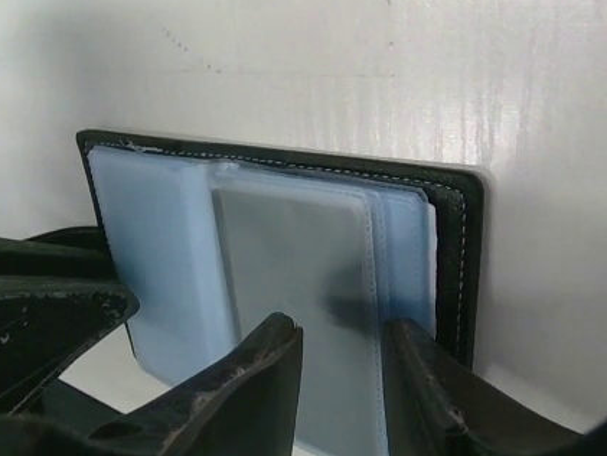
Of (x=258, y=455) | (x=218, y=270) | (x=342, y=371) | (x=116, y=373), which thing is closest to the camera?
(x=258, y=455)

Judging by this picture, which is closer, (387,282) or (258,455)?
(258,455)

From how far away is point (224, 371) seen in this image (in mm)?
99

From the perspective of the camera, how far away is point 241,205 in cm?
16.9

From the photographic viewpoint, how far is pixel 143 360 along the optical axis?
0.240m

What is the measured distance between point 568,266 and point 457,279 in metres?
0.025

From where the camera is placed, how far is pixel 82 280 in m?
0.208

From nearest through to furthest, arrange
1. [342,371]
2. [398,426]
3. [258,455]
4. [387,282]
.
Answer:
1. [258,455]
2. [398,426]
3. [387,282]
4. [342,371]

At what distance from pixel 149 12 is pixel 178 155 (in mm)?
43

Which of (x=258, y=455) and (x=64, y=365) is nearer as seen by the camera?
(x=258, y=455)

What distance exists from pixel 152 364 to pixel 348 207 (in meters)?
0.134

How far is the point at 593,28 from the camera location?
10.5 cm

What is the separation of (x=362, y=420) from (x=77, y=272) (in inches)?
4.90

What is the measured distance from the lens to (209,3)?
163 mm

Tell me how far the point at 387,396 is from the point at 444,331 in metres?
0.022

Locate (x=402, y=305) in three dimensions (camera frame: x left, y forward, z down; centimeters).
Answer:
(-2.5, 14.2, 2.0)

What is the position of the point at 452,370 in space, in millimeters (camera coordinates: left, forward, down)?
(-26, 97, 25)

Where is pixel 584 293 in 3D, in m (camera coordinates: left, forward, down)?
(-0.063, 0.121, 0.015)

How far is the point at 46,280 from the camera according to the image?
200 mm

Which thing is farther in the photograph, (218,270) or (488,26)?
(218,270)

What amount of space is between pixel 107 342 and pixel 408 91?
20.5 centimetres

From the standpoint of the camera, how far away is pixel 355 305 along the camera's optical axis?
152 mm

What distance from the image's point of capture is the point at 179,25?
0.173 metres
